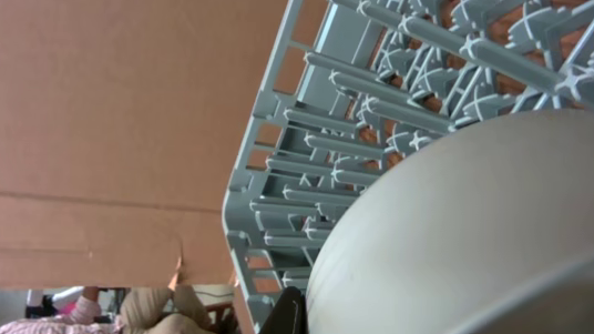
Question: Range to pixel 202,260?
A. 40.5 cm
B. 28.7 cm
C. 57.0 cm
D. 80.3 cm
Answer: C

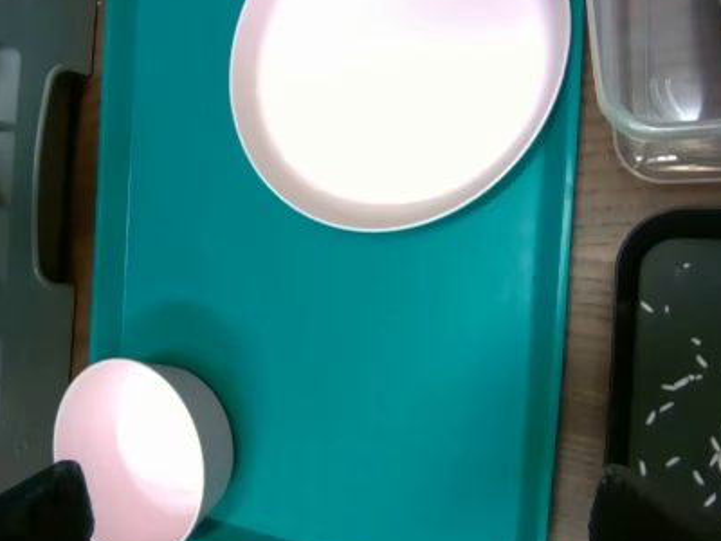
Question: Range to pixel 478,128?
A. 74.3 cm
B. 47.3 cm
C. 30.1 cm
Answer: C

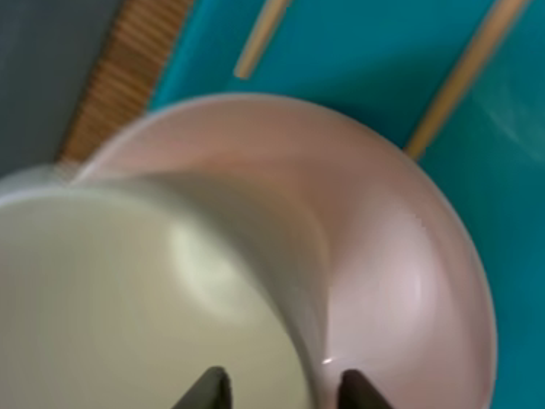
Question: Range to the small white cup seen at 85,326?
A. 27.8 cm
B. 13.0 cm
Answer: B

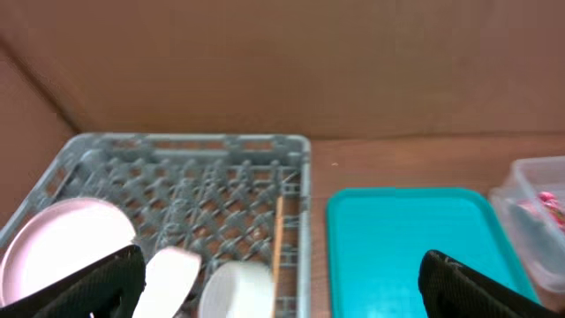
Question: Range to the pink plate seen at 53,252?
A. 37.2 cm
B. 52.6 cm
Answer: A

